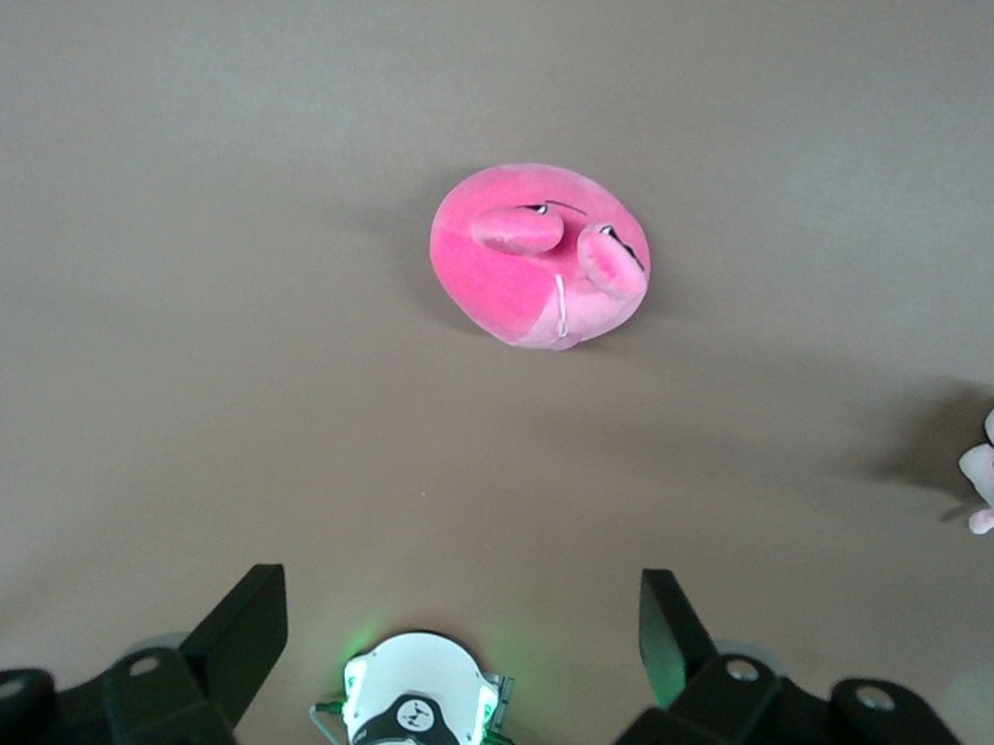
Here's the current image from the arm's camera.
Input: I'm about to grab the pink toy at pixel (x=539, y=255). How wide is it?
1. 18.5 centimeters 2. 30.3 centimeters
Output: 1. 18.5 centimeters
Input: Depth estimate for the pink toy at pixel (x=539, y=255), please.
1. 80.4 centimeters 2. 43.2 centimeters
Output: 2. 43.2 centimeters
